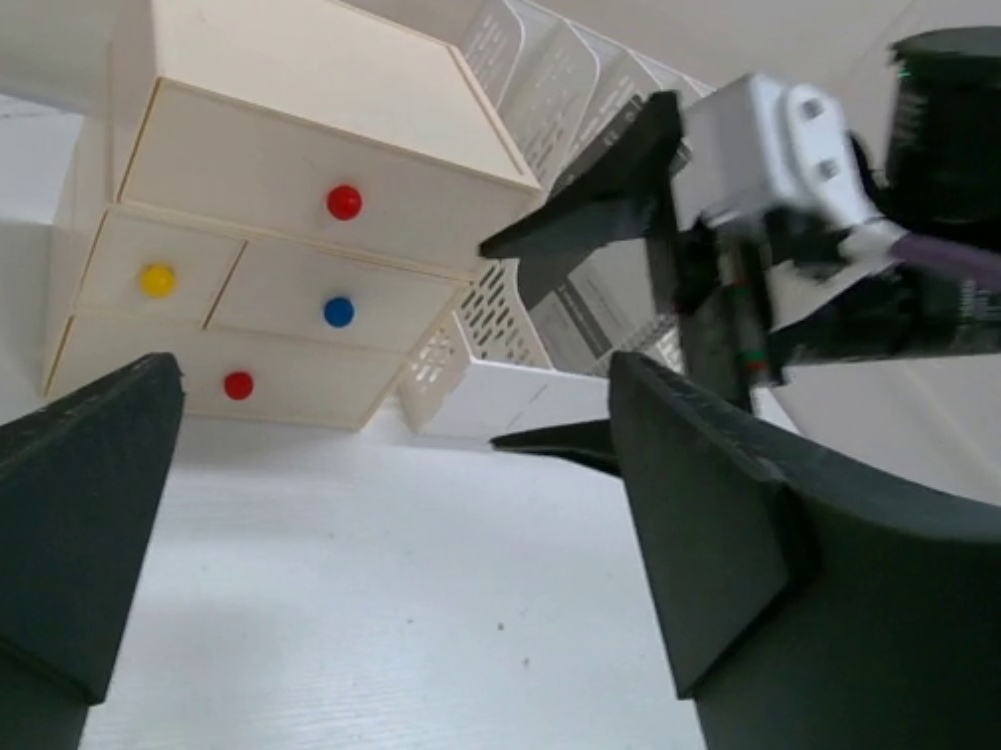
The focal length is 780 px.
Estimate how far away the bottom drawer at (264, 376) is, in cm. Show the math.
Actual size ≈ 21.9 cm
Edges: (60, 353), (387, 391)
Size in pixels = √((387 − 60)² + (391 − 353)²) = 329 px
Depth = focal length × actual size / size in pixels = 780 × 21.9 / 329 = 51.9 cm
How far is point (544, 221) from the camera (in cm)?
34.1
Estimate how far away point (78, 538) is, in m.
0.106
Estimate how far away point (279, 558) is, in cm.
47.9
